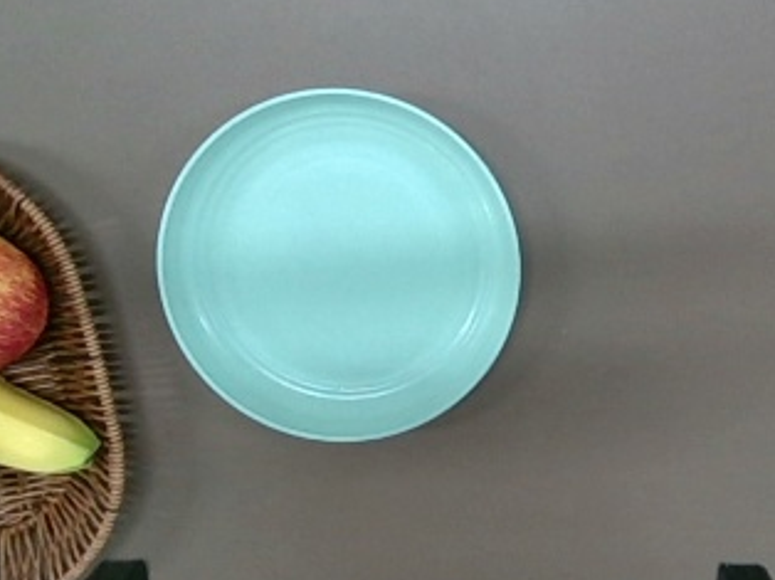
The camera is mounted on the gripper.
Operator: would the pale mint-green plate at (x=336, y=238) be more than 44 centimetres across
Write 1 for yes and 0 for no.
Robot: 0
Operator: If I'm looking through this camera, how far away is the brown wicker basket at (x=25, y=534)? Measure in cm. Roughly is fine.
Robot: 56
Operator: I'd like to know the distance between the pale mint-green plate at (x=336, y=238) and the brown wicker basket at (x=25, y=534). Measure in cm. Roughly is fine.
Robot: 25
